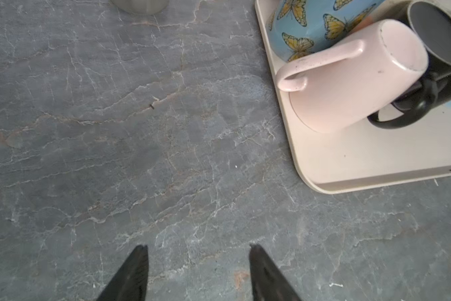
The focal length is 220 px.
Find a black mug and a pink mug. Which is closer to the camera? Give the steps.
Black mug: pixel (443, 37), depth ≈ 22.6 cm
Pink mug: pixel (372, 66), depth ≈ 19.0 cm
Comparison: 19.0 < 22.6
Closer to the camera: pink mug
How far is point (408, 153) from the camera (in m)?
0.294
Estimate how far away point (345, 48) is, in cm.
20.1
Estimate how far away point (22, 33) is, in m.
0.225
